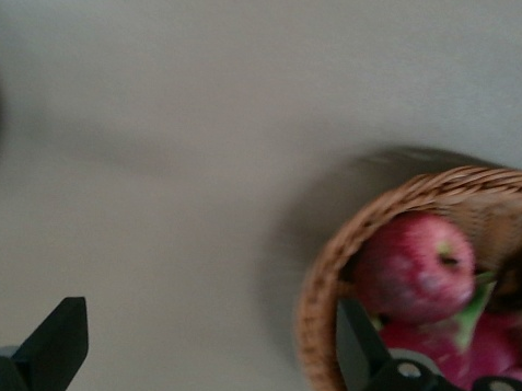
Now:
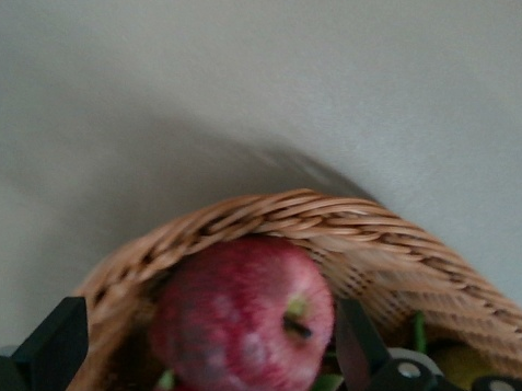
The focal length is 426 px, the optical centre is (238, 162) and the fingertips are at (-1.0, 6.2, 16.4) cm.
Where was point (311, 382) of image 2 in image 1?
[472, 290]
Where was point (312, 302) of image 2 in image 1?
[452, 243]
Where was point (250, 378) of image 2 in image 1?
[431, 297]
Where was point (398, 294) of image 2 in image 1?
[516, 216]
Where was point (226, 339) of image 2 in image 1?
[408, 280]
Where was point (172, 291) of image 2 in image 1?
[362, 266]
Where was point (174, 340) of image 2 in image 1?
[376, 291]
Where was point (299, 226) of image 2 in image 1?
[425, 199]
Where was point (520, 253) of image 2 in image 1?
out of view
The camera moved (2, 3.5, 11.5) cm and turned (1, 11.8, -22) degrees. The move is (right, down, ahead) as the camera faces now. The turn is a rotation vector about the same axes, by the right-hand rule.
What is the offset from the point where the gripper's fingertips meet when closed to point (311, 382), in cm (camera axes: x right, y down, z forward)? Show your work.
Same point in image 1: (472, 290)
Lens distortion: small
Corrected for the turn = (472, 290) rotated by (-1, -11.8, 22) degrees = (311, 346)
Shift in y = 346 - 382 = -36 px
Pixels from centre = 346 - 162 = 184 px
Depth = (focal length * move down - pixels from centre * move ahead) / shift = (426 * 3.5 - 184 * 11.5) / (-36) = (1491 - 2116) / (-36) = -625 / (-36) = 17.4 cm
Right of the camera = (x - centre x) * depth / focal length = (311 - 238) * 17.4 / 426 = 3.0 cm
Down from the camera = (y - centre y) * depth / focal length = (382 - 162) * 17.4 / 426 = 9.0 cm
From the fingertips = (right, down, depth) - fingertips = (3.0, 9.0, 17.4) - (-1.0, 6.2, 16.4) = (4.0, 2.8, 1.0) cm
Would closing now pinch that exact spot? no
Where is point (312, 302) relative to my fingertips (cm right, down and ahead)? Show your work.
Same point in image 1: (452, 243)
Lens distortion: small
Corrected for the turn = (452, 243) rotated by (-1, -11.8, 22) degrees = (311, 299)
Shift in y = 299 - 302 = -3 px, too small to triangulate
Depth: about 18.3 cm
Right of the camera = (x - centre x) * depth / focal length = (312 - 238) * 18.3 / 426 = 3.2 cm
Down from the camera = (y - centre y) * depth / focal length = (302 - 162) * 18.3 / 426 = 6.0 cm
From the fingertips = (right, down, depth) - fingertips = (3.2, 6.0, 18.3) - (-1.0, 6.2, 16.4) = (4.2, -0.2, 1.9) cm
Would closing now pinch that exact spot? no
